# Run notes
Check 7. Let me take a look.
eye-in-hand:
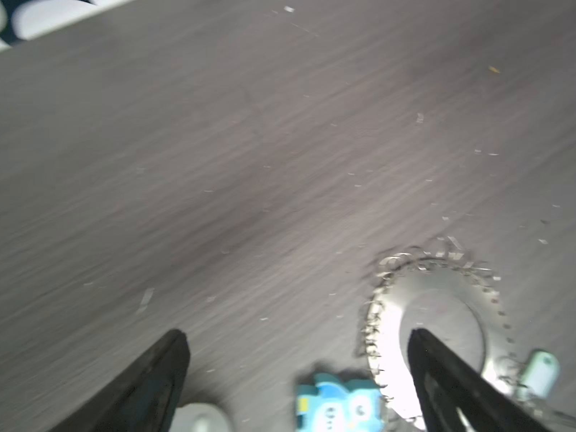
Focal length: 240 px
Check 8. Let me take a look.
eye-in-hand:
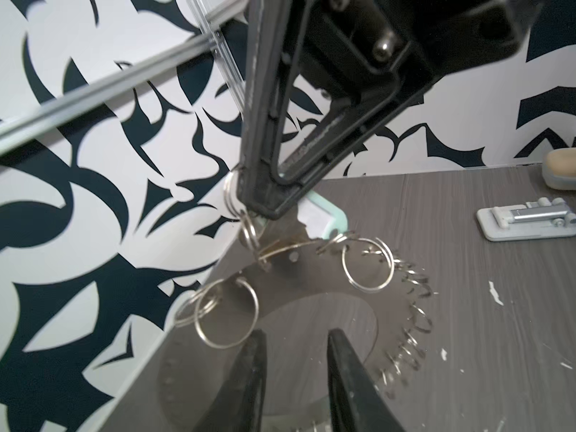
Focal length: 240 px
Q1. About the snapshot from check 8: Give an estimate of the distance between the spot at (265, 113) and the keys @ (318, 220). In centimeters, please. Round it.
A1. The estimated distance from the keys @ (318, 220) to the spot at (265, 113) is 5 cm.

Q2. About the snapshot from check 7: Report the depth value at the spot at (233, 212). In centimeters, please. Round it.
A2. The camera is separated from the spot at (233, 212) by 25 cm.

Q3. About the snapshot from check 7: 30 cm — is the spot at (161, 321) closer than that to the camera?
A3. Yes

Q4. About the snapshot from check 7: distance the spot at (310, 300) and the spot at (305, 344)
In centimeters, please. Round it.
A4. The 3D distance between the spot at (310, 300) and the spot at (305, 344) comes to 4 cm.

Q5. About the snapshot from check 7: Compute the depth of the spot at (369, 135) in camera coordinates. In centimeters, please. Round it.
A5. The spot at (369, 135) sits 27 cm from the camera.

